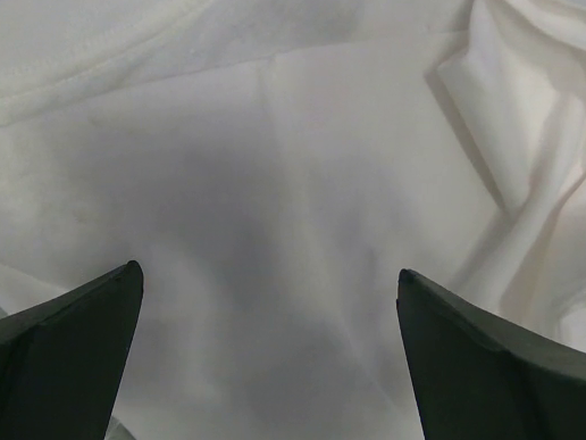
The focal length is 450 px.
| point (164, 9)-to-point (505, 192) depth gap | 0.047 m. |
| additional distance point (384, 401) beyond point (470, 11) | 0.037 m. |
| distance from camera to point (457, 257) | 0.192 m. |
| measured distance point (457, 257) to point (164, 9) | 0.149 m. |
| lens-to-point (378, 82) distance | 0.164 m. |
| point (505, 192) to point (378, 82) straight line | 0.075 m. |
